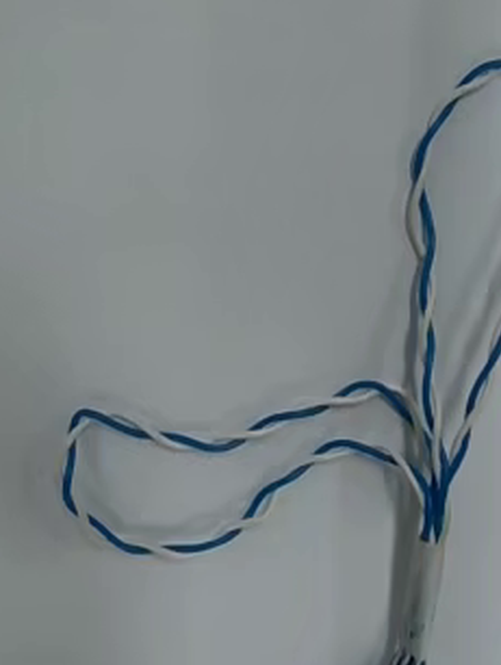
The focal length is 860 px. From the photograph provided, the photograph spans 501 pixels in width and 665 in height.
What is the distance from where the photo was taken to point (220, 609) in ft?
0.45

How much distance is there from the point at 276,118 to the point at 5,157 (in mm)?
39

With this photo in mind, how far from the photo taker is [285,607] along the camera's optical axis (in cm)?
13.9

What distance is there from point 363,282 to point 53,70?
55mm

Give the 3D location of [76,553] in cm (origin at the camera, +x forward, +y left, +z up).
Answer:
(13.5, 2.7, -3.4)

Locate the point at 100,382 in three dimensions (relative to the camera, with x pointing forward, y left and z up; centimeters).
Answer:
(13.1, 2.2, -0.8)

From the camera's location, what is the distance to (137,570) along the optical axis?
13.6cm

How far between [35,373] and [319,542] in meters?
0.05

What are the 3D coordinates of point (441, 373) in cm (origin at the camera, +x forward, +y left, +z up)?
(13.4, -3.0, -0.6)

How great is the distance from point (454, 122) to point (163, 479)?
70 millimetres

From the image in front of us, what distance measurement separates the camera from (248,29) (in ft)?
0.41

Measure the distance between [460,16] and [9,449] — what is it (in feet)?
0.31

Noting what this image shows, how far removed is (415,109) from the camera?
12.7cm

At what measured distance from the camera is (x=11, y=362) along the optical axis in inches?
5.09

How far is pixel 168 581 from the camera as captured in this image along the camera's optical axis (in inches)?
5.38

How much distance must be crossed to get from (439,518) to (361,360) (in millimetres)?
30

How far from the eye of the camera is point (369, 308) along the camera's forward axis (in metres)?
0.13

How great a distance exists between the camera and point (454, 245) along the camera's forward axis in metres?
0.13
